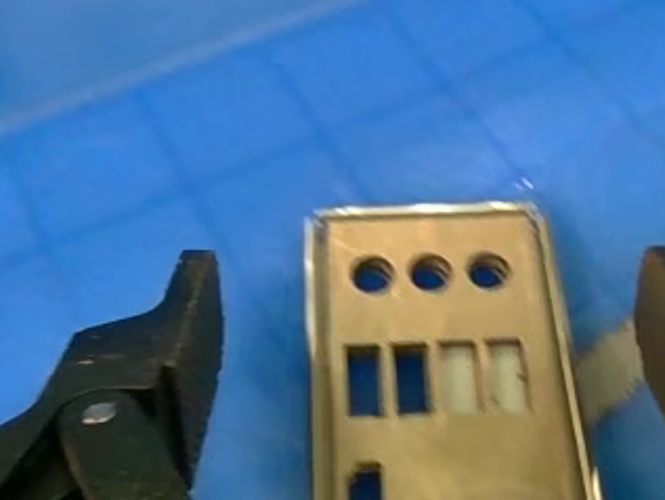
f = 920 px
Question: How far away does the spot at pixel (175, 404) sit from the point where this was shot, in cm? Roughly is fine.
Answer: approx. 13 cm

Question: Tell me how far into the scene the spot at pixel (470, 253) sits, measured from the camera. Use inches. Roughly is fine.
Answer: approx. 7 in

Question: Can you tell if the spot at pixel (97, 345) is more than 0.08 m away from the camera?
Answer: yes

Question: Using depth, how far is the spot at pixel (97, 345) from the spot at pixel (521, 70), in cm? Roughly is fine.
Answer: approx. 12 cm

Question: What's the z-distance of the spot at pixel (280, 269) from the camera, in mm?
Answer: approx. 183 mm

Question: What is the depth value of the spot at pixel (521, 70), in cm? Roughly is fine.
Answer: approx. 21 cm

